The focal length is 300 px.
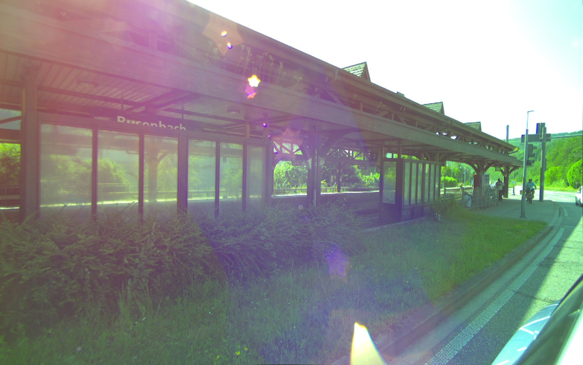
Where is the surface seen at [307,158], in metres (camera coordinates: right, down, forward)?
(0.62, -0.59, 9.14)

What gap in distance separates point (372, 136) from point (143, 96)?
7.27 m

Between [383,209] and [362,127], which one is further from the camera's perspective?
[383,209]

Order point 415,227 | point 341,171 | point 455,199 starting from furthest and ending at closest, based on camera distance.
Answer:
point 341,171, point 455,199, point 415,227

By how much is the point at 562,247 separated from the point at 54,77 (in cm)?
1043

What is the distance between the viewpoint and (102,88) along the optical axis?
471 centimetres

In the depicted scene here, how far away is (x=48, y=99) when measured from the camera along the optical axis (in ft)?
18.8

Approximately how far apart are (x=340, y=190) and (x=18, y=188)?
2638 centimetres

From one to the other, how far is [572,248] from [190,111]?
9151 millimetres

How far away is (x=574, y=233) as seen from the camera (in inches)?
353

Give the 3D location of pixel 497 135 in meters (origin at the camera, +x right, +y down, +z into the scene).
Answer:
(15.66, -3.09, 22.48)

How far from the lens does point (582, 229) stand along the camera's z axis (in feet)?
32.6

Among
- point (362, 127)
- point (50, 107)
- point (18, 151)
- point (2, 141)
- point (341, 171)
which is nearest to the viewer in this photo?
point (50, 107)

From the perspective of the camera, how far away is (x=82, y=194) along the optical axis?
17.4 m

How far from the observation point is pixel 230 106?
5.75 m

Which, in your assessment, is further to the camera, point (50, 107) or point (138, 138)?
point (50, 107)

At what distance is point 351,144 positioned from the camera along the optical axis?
509 inches

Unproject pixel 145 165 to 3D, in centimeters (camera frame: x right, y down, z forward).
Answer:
(-212, -19, 450)

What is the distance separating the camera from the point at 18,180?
55.0ft

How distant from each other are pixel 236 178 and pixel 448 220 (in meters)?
8.06

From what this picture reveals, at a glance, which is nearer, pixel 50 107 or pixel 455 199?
pixel 50 107

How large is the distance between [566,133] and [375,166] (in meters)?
31.0

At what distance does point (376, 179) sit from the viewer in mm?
42068
